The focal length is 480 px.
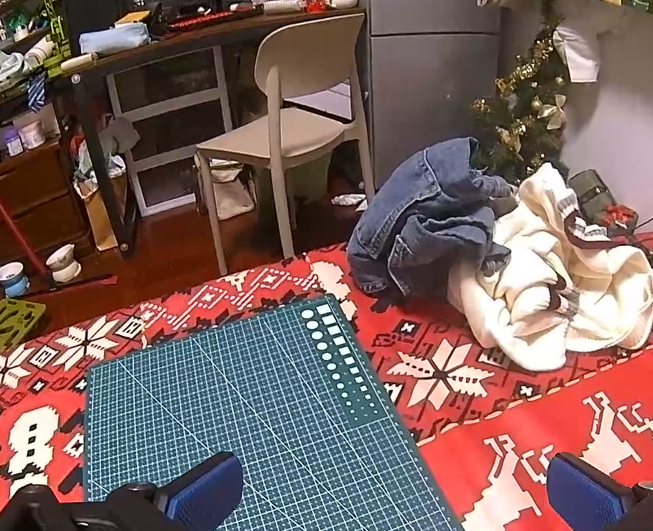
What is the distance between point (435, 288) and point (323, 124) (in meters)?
0.926

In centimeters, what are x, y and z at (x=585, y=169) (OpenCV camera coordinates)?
(86.1, -35.9, 145.9)

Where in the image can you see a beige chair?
(282, 138)

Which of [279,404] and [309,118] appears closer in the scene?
[279,404]

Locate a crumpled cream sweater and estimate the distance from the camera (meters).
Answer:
(560, 294), 0.435 meters

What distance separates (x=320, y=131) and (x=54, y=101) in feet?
3.313

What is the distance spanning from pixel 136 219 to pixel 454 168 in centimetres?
179.0

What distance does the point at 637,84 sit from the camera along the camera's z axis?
1121 millimetres

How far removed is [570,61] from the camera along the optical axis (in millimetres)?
1243

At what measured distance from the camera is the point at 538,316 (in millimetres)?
428

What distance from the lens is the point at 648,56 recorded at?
1045 mm

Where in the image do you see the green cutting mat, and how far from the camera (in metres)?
(263, 423), 0.421 metres

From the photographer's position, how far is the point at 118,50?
4.374 ft

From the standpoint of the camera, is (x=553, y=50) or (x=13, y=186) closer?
(x=553, y=50)

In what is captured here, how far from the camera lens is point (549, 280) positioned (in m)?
0.424

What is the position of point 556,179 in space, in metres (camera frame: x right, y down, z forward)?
(0.241, -0.100, 0.472)

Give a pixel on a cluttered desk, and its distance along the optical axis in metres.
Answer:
[171, 42], 1.379 metres

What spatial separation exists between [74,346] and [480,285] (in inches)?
19.10

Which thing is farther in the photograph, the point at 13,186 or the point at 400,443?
the point at 13,186

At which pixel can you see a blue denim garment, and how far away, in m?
(424,210), 0.447 m

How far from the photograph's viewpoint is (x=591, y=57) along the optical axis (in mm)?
1207

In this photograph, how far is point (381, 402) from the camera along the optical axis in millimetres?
423
